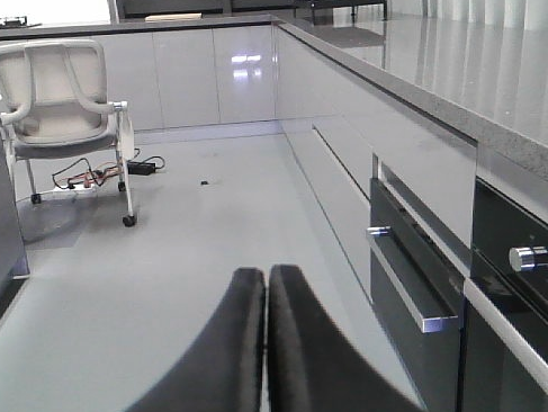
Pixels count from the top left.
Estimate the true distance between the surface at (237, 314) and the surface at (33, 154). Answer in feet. around 8 ft
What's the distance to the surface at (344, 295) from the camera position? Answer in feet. around 6 ft
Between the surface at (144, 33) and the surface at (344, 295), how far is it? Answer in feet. around 8 ft
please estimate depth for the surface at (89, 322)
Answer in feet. around 6 ft
